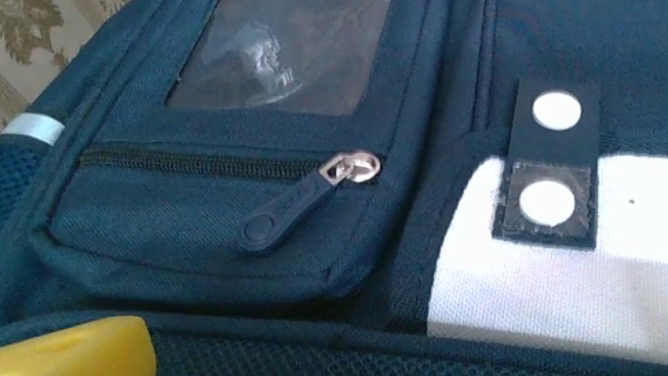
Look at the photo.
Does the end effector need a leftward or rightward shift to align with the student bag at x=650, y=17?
right
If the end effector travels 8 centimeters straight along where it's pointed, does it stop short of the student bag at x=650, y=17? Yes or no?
yes
